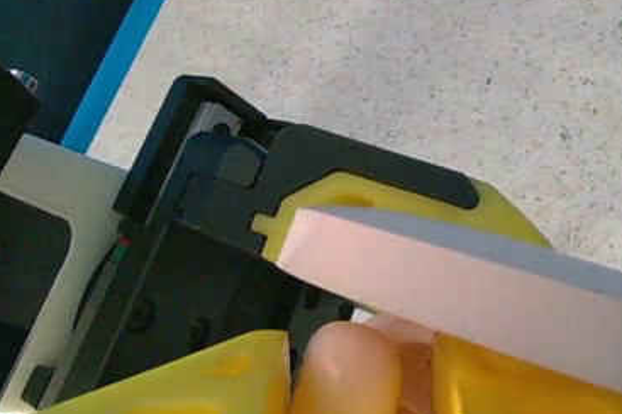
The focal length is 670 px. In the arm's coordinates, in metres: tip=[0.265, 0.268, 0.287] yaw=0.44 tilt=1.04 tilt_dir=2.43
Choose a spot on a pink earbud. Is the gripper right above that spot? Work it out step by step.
Pink earbud: pixel (346, 401)
Spot straight below the gripper: (361, 365)
Error right in the image ≈ 0.004 m
Error up in the image ≈ -0.005 m
Image right, in the arm's axes = (cos(yaw), sin(yaw)) = (cos(0.44), sin(0.44)) = (0.905, 0.426)
Image up, in the arm's axes = (-sin(yaw), cos(yaw)) = (-0.426, 0.905)
Move = error right * image right + error up * image up = 0.004 * (0.905, 0.426) + (-0.005) * (-0.426, 0.905) = (0.006, -0.003) m
Target = tip + move = (0.265, 0.268) + (0.006, -0.003) = (0.271, 0.265) m
Length of the move = sqrt(0.006^2 + (-0.003)^2) = 0.007 m
Lined up (within 0.02 m)? 0.007 < 0.02, so yes
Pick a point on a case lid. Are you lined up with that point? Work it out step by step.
Case lid: pixel (536, 307)
Spot straight below the gripper: (361, 365)
Error right in the image ≈ 0.034 m
Error up in the image ≈ 0.002 m
Image right, in the arm's axes = (cos(yaw), sin(yaw)) = (cos(0.44), sin(0.44)) = (0.905, 0.426)
Image up, in the arm's axes = (-sin(yaw), cos(yaw)) = (-0.426, 0.905)
Move = error right * image right + error up * image up = 0.034 * (0.905, 0.426) + 0.002 * (-0.426, 0.905) = (0.030, 0.016) m
Target = tip + move = (0.265, 0.268) + (0.030, 0.016) = (0.295, 0.284) m
Length of the move = sqrt(0.030^2 + 0.016^2) = 0.034 m
Lined up (within 0.02 m)? 0.034 >= 0.02, so no
